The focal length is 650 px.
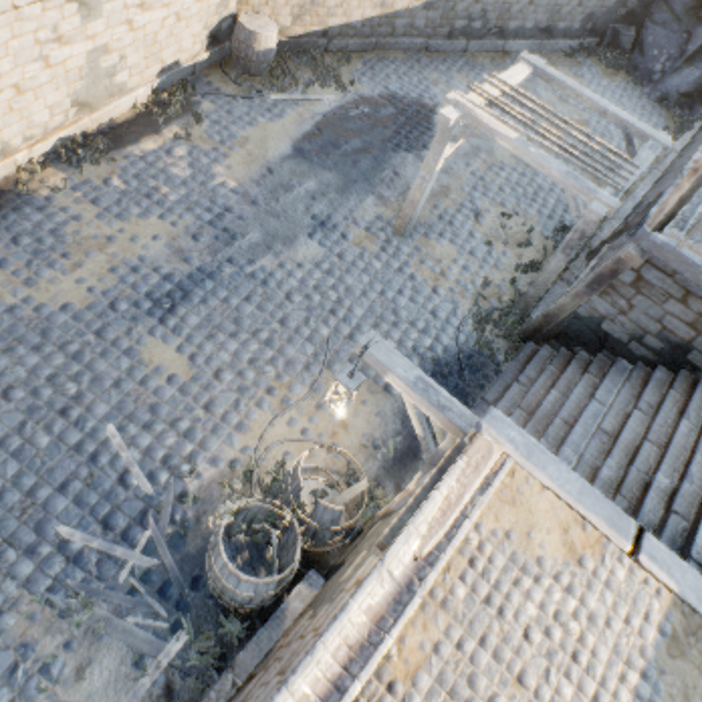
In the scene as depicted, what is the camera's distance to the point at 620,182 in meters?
10.1

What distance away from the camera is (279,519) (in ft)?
28.3

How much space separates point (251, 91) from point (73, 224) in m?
5.53

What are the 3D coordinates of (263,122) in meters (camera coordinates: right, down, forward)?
(-1.93, -5.02, 13.50)

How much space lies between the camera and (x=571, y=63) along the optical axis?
19.4 meters

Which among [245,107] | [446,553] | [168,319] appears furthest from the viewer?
[245,107]

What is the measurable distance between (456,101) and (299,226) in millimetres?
3668

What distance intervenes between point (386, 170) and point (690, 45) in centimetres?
1197

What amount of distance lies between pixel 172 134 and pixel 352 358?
6.05 meters

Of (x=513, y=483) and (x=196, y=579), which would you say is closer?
(x=513, y=483)

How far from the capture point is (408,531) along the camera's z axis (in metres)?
5.51

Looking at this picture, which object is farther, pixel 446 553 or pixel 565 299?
pixel 565 299

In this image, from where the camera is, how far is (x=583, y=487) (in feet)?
20.8

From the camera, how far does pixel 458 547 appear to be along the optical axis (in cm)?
566

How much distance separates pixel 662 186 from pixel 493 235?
3.74 meters

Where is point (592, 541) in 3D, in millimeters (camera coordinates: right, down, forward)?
(2127, 1649, 6050)

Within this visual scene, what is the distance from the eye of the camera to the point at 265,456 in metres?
9.20

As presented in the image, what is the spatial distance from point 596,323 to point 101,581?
8.04 metres

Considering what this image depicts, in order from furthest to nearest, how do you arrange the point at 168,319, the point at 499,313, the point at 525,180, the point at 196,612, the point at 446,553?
the point at 525,180 → the point at 499,313 → the point at 168,319 → the point at 196,612 → the point at 446,553

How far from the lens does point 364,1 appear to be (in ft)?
49.9

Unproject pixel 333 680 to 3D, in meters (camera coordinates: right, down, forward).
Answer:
(-0.13, 2.24, 4.78)

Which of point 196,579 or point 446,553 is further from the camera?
point 196,579

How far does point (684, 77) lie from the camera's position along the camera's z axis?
1863 cm
